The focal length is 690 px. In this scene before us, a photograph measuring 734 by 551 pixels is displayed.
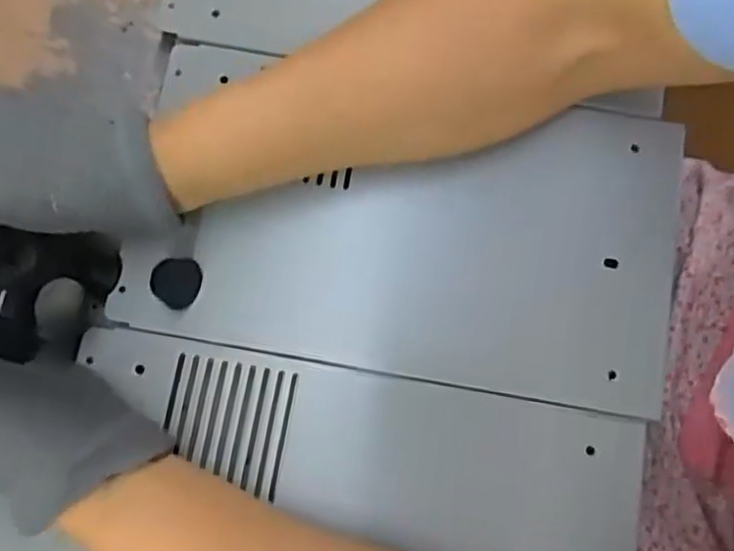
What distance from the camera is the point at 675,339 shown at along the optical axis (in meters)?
0.455

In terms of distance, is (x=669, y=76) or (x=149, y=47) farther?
(x=149, y=47)

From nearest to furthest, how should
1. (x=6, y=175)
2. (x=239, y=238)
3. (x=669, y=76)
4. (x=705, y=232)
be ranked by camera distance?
(x=6, y=175)
(x=669, y=76)
(x=239, y=238)
(x=705, y=232)

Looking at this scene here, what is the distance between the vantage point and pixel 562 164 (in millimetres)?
356

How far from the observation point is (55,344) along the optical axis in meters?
0.312

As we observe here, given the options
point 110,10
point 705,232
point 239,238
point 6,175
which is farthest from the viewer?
point 705,232

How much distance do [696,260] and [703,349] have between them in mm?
60

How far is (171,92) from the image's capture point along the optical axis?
0.364 meters

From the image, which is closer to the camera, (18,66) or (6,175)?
(6,175)

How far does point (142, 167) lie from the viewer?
11.39 inches

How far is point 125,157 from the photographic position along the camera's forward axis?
0.946ft

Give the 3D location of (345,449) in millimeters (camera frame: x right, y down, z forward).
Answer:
(-16, 127, 501)

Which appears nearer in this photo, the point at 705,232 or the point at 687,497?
the point at 687,497

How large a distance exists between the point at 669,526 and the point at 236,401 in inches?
10.82

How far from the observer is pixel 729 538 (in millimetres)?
418

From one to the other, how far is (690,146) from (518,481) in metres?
0.312

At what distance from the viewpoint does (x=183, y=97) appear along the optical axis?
14.28 inches

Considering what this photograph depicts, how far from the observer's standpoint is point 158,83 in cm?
37.3

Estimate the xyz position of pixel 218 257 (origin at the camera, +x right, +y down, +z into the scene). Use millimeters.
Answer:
(-74, -9, 343)

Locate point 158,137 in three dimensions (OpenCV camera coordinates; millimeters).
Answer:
(-89, -59, 292)

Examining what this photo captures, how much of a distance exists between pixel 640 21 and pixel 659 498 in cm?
28.3

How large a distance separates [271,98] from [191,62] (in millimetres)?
94
